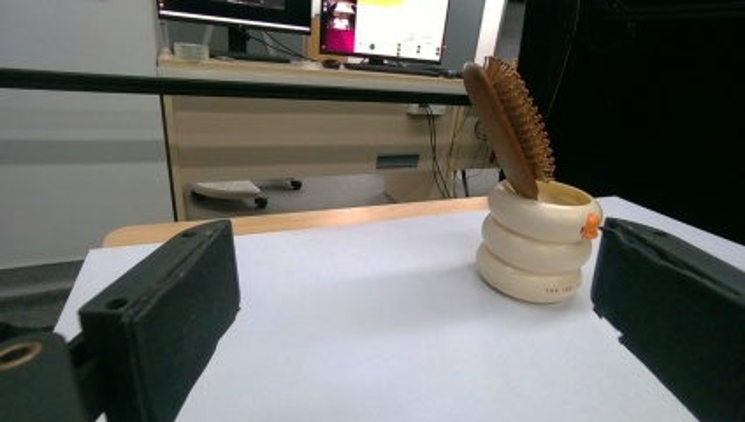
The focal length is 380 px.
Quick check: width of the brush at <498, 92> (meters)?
0.045
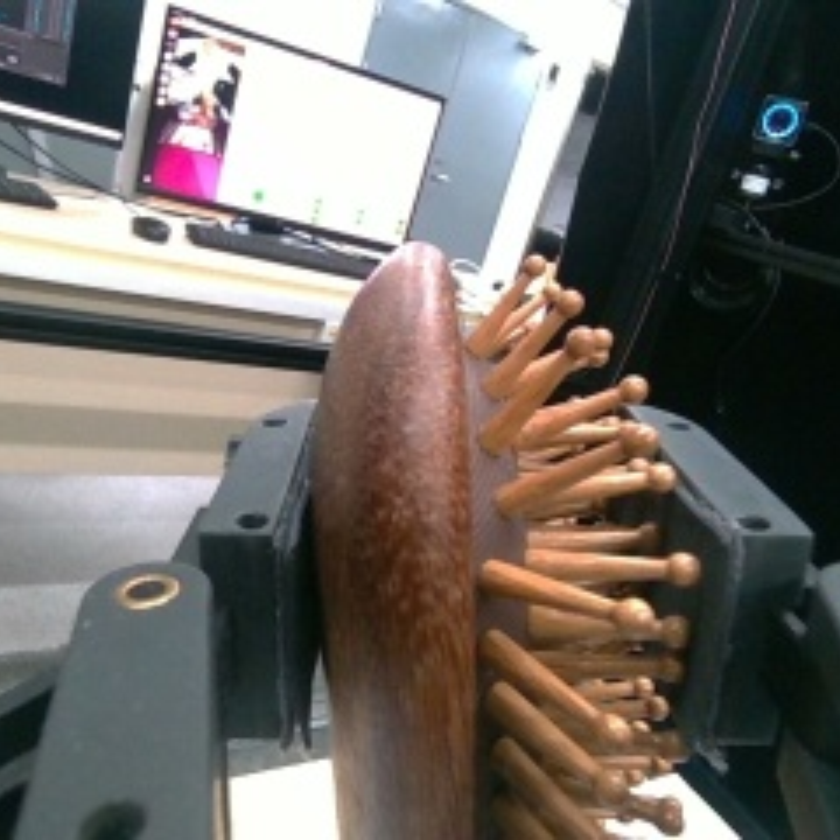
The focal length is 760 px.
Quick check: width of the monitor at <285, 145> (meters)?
0.355
